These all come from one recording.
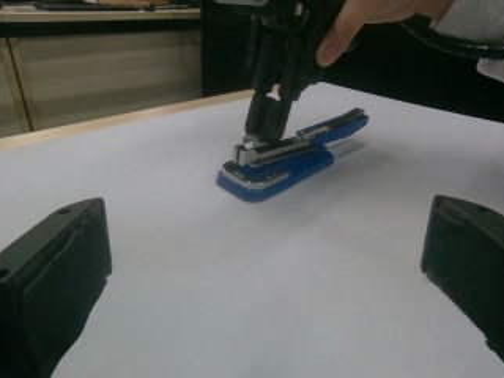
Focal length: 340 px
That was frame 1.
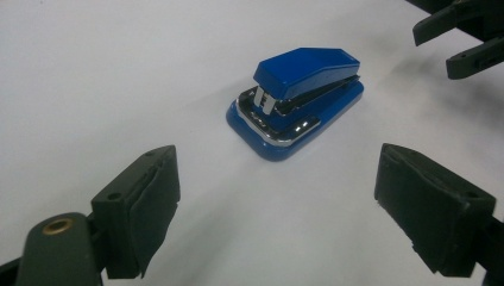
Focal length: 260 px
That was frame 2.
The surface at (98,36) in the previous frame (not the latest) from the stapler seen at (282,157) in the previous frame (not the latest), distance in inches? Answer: In the real scene, the surface at (98,36) in the previous frame (not the latest) and the stapler seen at (282,157) in the previous frame (not the latest) are separated by 52.0 inches, point to point.
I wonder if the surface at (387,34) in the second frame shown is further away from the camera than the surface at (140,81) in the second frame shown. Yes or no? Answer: Yes
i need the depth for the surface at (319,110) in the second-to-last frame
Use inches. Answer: The range from the camera to the surface at (319,110) in the second-to-last frame is 21.5 inches.
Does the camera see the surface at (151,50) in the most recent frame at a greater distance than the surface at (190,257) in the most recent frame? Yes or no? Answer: Yes
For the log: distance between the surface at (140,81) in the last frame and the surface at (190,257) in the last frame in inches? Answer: The straight-line distance between the surface at (140,81) in the last frame and the surface at (190,257) in the last frame is 5.3 inches.
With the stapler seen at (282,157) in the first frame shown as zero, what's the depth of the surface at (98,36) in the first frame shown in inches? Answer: The additional distance from the camera to the surface at (98,36) in the first frame shown, beyond the stapler seen at (282,157) in the first frame shown, is 39.2 inches.
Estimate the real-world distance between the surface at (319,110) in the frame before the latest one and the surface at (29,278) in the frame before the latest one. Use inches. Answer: The actual distance between the surface at (319,110) in the frame before the latest one and the surface at (29,278) in the frame before the latest one is close to 20.7 inches.
